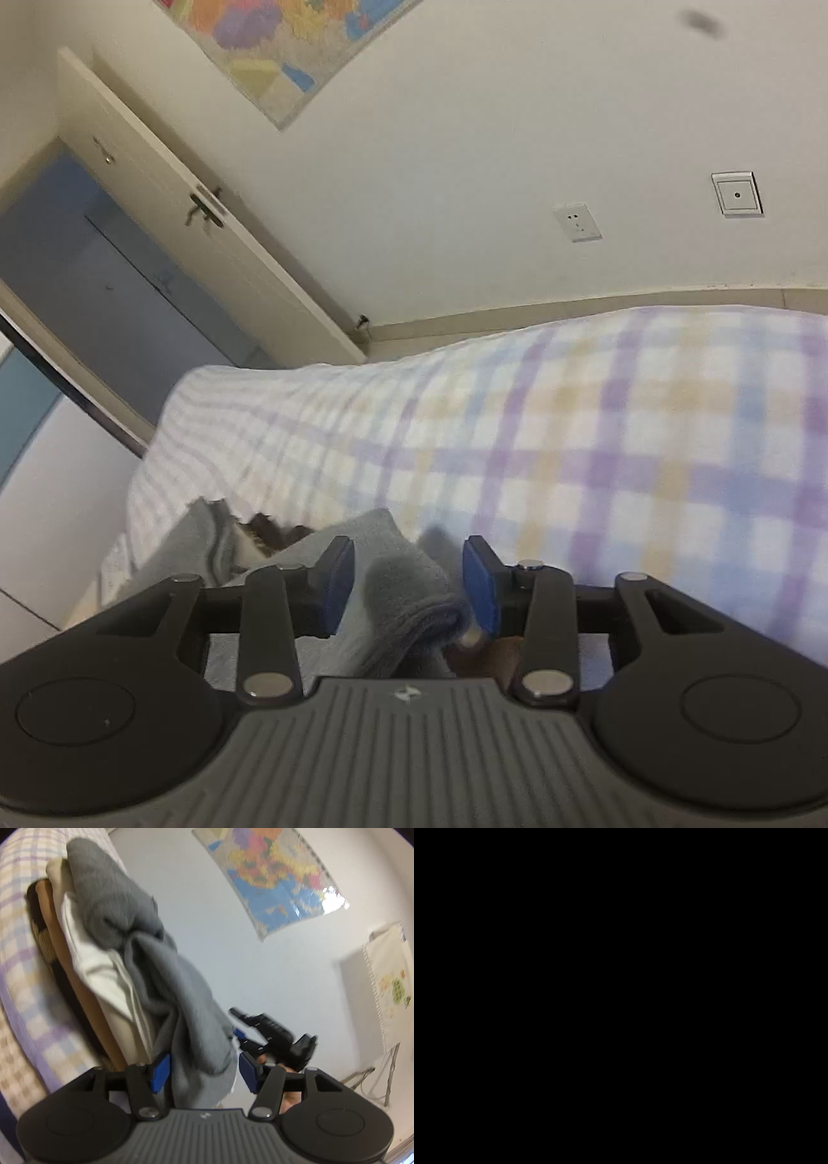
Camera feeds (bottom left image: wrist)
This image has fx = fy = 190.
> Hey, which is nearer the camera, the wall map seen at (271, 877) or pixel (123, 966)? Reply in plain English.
Pixel (123, 966) is in front.
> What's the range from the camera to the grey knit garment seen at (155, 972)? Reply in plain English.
The depth is 0.153 m.
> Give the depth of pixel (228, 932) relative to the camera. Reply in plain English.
I'd estimate 1.128 m.
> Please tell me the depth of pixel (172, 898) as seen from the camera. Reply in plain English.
Close to 1.122 m.
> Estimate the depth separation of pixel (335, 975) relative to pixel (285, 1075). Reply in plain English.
0.977 m farther.
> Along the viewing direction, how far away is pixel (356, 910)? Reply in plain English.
0.924 m or so.
